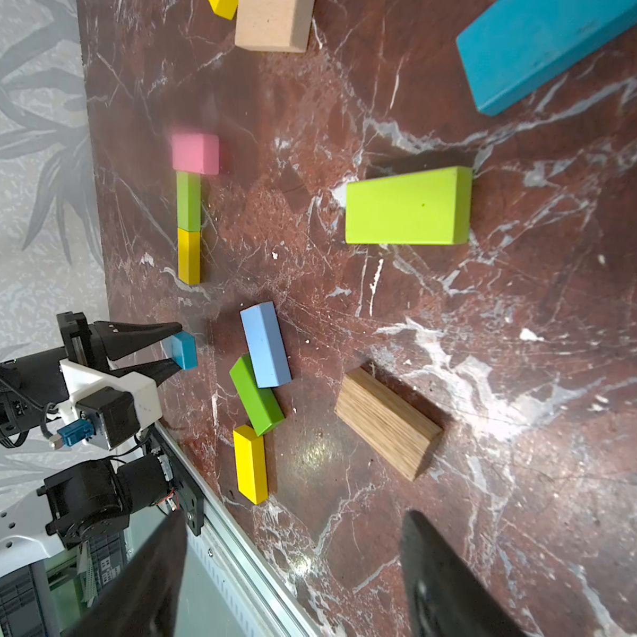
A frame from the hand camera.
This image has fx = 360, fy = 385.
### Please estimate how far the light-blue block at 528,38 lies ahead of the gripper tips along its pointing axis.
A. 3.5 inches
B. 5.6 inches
A.

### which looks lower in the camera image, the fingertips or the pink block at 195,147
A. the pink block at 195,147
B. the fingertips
B.

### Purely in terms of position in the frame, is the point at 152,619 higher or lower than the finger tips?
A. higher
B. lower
B.

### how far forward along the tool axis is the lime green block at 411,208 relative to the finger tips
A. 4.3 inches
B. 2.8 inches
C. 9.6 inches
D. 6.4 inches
A.

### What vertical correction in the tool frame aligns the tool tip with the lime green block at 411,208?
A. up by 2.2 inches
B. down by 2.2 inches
A.

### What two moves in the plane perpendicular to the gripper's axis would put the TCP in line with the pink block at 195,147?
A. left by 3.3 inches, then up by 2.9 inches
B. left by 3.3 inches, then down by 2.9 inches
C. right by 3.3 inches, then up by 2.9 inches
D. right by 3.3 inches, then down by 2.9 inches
A.

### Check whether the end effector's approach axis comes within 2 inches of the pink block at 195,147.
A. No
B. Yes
A.

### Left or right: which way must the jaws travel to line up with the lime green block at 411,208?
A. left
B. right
B.

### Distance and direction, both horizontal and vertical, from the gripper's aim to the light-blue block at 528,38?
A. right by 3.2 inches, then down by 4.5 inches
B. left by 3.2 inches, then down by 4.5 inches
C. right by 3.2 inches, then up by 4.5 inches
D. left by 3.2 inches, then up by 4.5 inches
C.

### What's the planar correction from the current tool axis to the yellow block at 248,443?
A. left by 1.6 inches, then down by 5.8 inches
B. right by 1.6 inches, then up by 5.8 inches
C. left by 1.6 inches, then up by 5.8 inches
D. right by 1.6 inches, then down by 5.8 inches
A.

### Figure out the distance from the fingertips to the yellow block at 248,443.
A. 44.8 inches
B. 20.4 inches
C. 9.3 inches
C.

